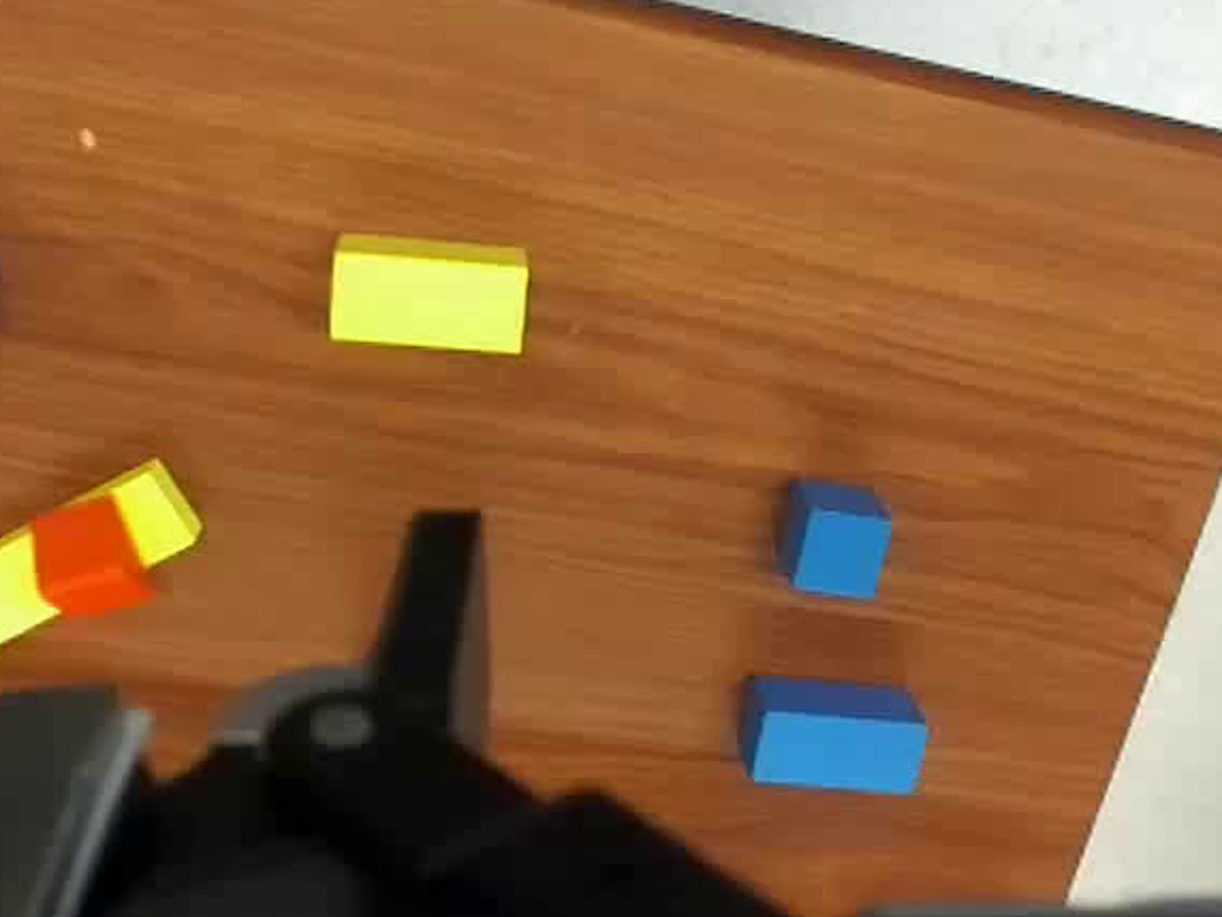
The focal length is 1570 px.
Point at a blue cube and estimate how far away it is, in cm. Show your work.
Location: (836, 539)
Edge pixels: (827, 596), (842, 484)
Apparent span = sqrt((842 - 827)^2 + (596 - 484)^2) = 113 px
Actual span: about 3.8 cm
Depth = focal length * actual span / apparent span = 1570 * 3.8 / 113 = 52.8 cm
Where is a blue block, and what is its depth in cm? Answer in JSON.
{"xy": [836, 738], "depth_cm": 53.9}
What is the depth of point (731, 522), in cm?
55.4
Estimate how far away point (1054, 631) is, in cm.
57.8
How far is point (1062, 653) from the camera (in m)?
0.58
